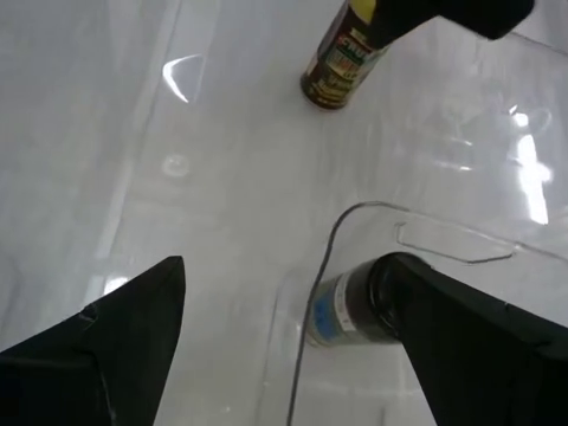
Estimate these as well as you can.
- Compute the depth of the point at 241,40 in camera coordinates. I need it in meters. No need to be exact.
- 0.36 meters
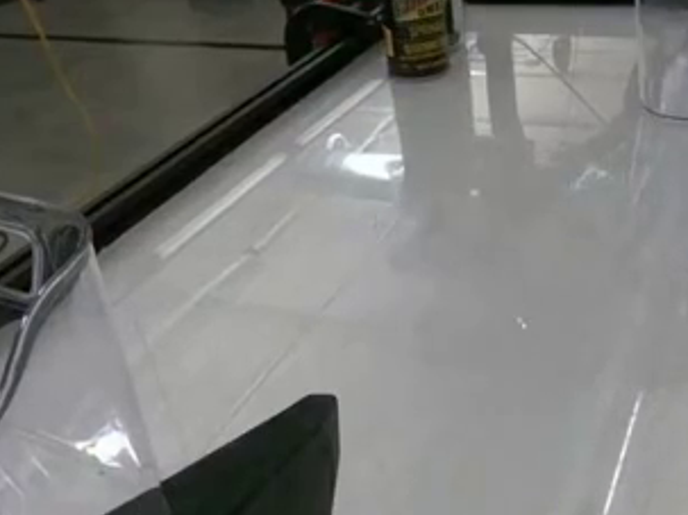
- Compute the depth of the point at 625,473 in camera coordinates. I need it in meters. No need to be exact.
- 0.23 meters
